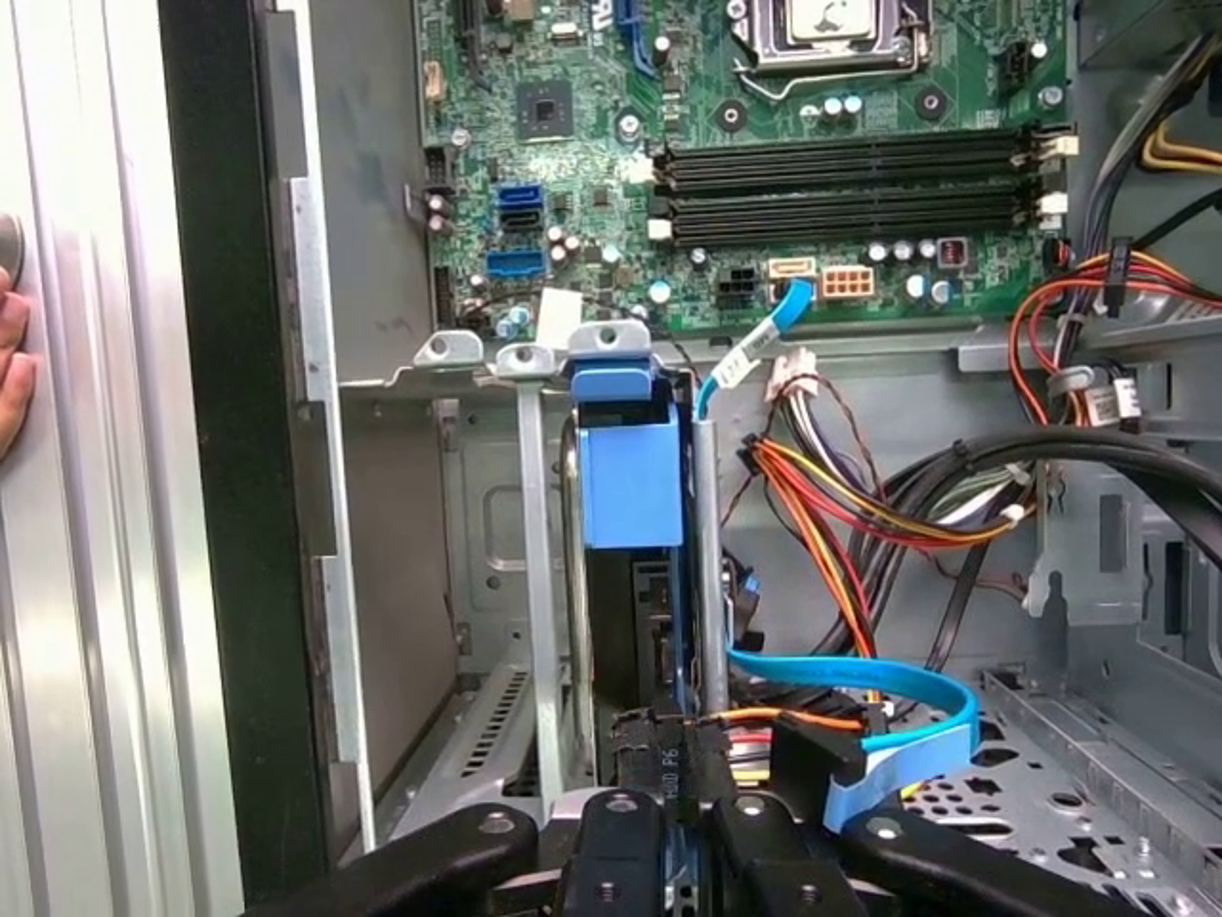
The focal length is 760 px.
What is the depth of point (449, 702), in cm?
29.5
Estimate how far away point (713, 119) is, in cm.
29.4
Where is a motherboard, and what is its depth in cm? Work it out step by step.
Position in the image: (663, 161)
Edges: (428, 170), (1062, 170)
Span in pixels = 1062 - 428 = 634 px
Real span ≈ 24.1 cm
Distance from the camera = focal length * real span / span in pixels = 760 * 24.1 / 634 = 28.9 cm
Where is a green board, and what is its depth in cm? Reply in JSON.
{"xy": [592, 172], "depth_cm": 29.8}
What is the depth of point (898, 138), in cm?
28.6
